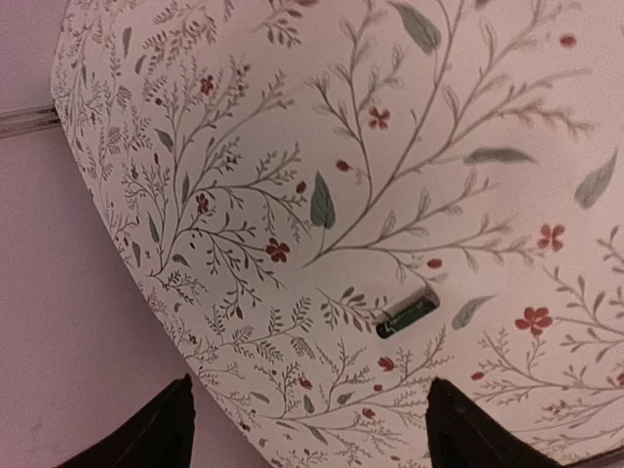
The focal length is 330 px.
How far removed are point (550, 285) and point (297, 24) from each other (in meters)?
0.192

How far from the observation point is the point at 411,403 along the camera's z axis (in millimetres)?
200

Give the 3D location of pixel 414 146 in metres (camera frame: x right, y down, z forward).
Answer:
(0.051, -0.040, 0.153)

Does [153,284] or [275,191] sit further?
[153,284]

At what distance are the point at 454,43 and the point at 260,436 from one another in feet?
1.301

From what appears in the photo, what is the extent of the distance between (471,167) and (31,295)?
0.473 m

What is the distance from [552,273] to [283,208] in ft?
0.519

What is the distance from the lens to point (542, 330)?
0.141 metres

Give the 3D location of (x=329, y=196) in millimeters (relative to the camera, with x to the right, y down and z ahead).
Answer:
(11, -19, 188)

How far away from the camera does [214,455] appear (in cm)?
35.0

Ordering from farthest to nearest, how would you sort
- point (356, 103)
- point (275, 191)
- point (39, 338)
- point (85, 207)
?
point (85, 207), point (39, 338), point (275, 191), point (356, 103)

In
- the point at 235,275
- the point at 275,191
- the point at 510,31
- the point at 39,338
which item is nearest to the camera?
the point at 510,31

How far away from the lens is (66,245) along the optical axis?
379mm

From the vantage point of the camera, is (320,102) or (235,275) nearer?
(320,102)

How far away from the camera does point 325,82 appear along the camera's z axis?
6.55 inches

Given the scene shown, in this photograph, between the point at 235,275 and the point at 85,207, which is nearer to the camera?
the point at 235,275

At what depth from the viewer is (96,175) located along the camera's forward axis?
350 millimetres

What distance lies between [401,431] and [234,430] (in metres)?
0.259

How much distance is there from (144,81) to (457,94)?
250 millimetres

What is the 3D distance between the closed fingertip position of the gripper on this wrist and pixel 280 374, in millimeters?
187

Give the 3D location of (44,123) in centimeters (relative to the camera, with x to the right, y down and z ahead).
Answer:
(-45.6, -18.3, 42.6)

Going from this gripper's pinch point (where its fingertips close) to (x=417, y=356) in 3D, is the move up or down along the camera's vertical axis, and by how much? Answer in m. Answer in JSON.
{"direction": "down", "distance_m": 0.026}

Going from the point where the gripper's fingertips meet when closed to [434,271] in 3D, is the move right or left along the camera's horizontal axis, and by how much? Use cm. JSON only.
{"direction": "right", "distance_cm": 6.5}

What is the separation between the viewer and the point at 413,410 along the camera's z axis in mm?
202

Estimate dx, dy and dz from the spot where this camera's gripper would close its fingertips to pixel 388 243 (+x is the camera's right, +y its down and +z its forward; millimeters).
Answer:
(42, -45, 83)

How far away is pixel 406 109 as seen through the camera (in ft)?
0.489

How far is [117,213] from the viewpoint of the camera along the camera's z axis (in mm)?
339
